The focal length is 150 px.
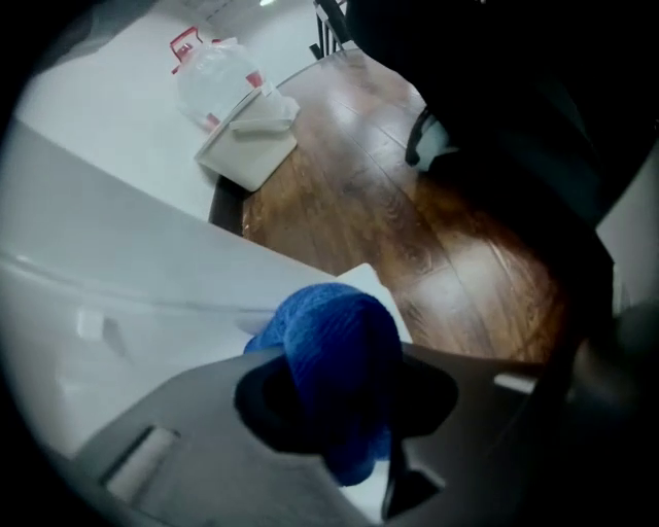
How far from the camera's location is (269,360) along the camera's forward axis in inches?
2.66

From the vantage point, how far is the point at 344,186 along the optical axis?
0.269 m

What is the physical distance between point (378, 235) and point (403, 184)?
9.9 cm

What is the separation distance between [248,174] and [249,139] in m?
0.088

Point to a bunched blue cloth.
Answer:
(340, 364)

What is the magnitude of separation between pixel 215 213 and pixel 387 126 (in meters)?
0.457

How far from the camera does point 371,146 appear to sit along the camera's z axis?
271mm

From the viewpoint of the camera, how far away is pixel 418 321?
0.590 ft

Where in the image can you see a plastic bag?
(232, 98)

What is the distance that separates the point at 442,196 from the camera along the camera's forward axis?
19.9cm

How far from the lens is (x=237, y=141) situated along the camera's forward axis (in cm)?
27.0

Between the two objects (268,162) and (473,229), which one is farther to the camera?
(268,162)

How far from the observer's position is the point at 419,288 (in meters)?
0.189

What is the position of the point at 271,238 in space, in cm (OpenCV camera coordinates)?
(-13.8, -5.2, 31.8)

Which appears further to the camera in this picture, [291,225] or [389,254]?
[291,225]

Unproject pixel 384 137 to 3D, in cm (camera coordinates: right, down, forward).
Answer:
(10.2, -26.0, 26.3)

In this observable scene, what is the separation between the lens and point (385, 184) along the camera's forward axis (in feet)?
0.787

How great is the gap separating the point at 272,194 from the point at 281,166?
0.300ft
